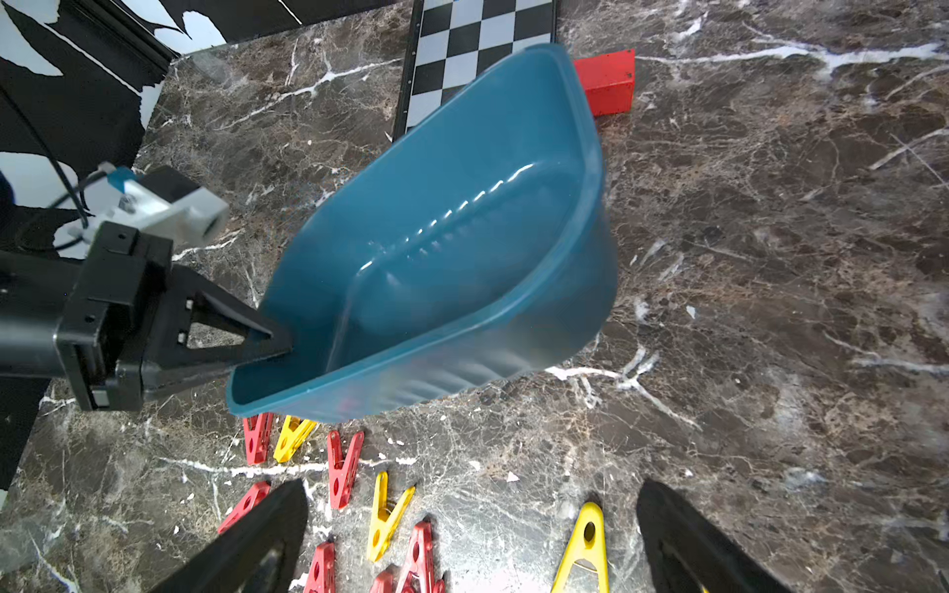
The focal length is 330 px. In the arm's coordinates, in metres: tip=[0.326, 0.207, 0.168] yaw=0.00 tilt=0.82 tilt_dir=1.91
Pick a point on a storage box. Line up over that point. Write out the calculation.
Storage box: pixel (462, 246)
Spot straight below the gripper: (543, 447)
Offset right in the image: about -0.045 m
Offset up in the image: about 0.130 m
Image right, in the arm's axes = (cos(yaw), sin(yaw)) = (cos(0.00), sin(0.00)) = (1.000, 0.000)
Image up, in the arm's axes = (-sin(yaw), cos(yaw)) = (0.000, 1.000)
Move = offset right * image right + offset up * image up = -0.045 * (1.000, 0.000) + 0.130 * (0.000, 1.000) = (-0.045, 0.130) m
Target = tip + move = (0.326, 0.207) + (-0.045, 0.130) = (0.281, 0.337) m
Distance to move = sqrt((-0.045)^2 + 0.130^2) = 0.138 m
Lined up already (within 0.02 m)? 0.138 >= 0.02, so no
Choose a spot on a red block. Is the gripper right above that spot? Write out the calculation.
Red block: pixel (608, 82)
Spot straight below the gripper: (543, 447)
Offset right in the image: about 0.067 m
Offset up in the image: about 0.248 m
Image right, in the arm's axes = (cos(yaw), sin(yaw)) = (cos(0.00), sin(0.00)) = (1.000, 0.000)
Image up, in the arm's axes = (-sin(yaw), cos(yaw)) = (0.000, 1.000)
Move = offset right * image right + offset up * image up = 0.067 * (1.000, 0.000) + 0.248 * (0.000, 1.000) = (0.067, 0.248) m
Target = tip + move = (0.326, 0.207) + (0.067, 0.248) = (0.393, 0.455) m
Distance to move = sqrt(0.067^2 + 0.248^2) = 0.257 m
Lined up (within 0.02 m)? 0.257 >= 0.02, so no
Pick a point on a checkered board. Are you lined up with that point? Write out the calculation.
Checkered board: pixel (462, 46)
Spot straight below the gripper: (543, 447)
Offset right in the image: about -0.051 m
Offset up in the image: about 0.324 m
Image right, in the arm's axes = (cos(yaw), sin(yaw)) = (cos(0.00), sin(0.00)) = (1.000, 0.000)
Image up, in the arm's axes = (-sin(yaw), cos(yaw)) = (0.000, 1.000)
Move = offset right * image right + offset up * image up = -0.051 * (1.000, 0.000) + 0.324 * (0.000, 1.000) = (-0.051, 0.324) m
Target = tip + move = (0.326, 0.207) + (-0.051, 0.324) = (0.275, 0.531) m
Distance to move = sqrt((-0.051)^2 + 0.324^2) = 0.328 m
Lined up (within 0.02 m)? 0.328 >= 0.02, so no
